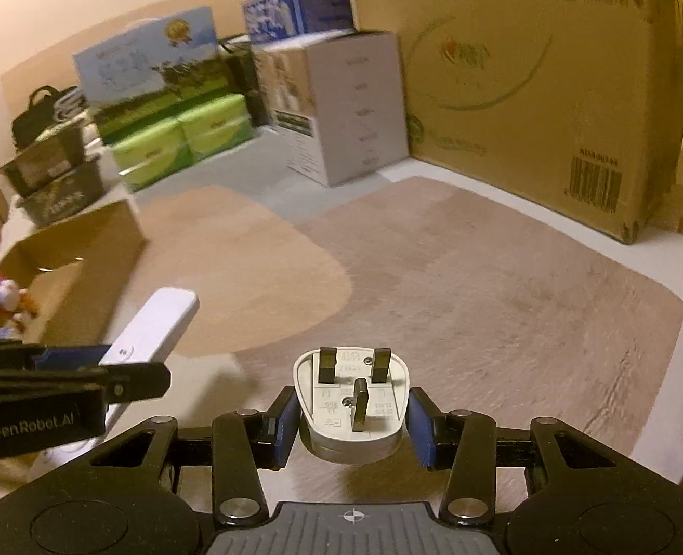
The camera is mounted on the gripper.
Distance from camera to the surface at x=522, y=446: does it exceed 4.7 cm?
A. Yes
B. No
A. Yes
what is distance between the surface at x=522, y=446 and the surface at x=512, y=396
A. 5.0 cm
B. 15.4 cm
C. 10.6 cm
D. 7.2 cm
B. 15.4 cm
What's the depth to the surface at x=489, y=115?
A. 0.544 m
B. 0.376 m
B. 0.376 m
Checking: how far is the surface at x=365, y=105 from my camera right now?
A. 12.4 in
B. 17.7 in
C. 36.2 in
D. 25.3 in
B. 17.7 in
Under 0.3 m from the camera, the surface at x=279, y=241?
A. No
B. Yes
A. No
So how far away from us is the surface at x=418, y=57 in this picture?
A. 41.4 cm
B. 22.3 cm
A. 41.4 cm
